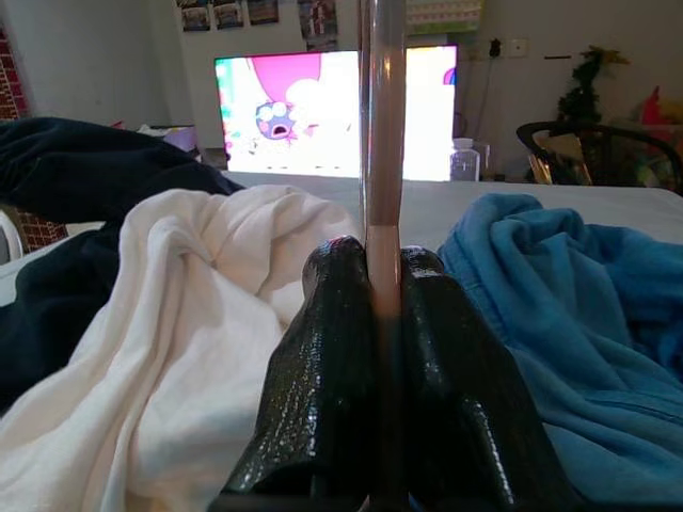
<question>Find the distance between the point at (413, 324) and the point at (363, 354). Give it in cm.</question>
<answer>Best guess: 1.2 centimetres.</answer>
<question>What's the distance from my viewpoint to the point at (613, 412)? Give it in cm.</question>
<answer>Maybe 14.2 centimetres.</answer>
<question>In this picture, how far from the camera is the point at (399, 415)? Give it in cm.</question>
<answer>Roughly 7.0 centimetres from the viewpoint.</answer>
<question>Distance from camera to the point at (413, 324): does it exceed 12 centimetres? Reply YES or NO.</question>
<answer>NO</answer>
